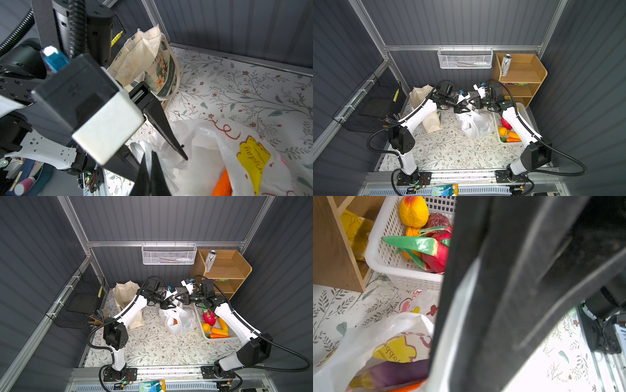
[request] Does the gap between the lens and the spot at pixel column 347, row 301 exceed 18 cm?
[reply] Yes
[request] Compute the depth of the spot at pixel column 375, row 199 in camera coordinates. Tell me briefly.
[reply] Estimated at 52.0 cm.
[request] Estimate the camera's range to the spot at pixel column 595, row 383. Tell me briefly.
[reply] About 39.0 cm from the camera.
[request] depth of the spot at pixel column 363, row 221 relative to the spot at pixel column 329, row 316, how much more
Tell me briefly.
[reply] 8.5 cm.
